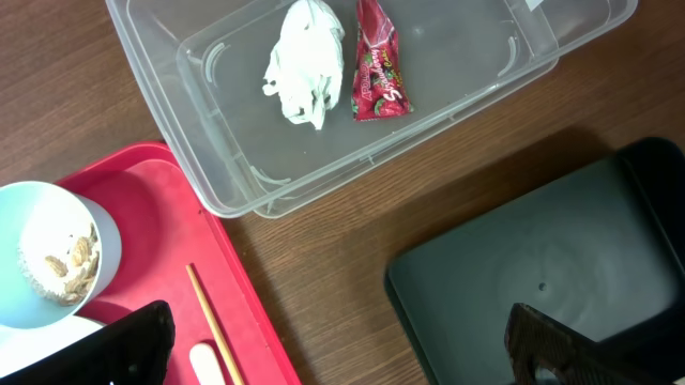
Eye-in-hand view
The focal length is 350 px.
wrist camera: gripper needs up or down to point at the red snack wrapper? -> up
How far must you still advance to be level with the red snack wrapper (meters)? No need to be exact. -> 0.24 metres
How much farther forward along the gripper's axis is the white tissue than the fingertips (meters)? No need to be exact. -> 0.24 metres
up or down, end-effector frame, gripper line to the white tissue, how far
Use meters. No need to be exact. -> up by 0.04 metres
The white tissue right of the gripper? -> nope
Tell me whether the red snack wrapper is left or right of the end effector. -> right
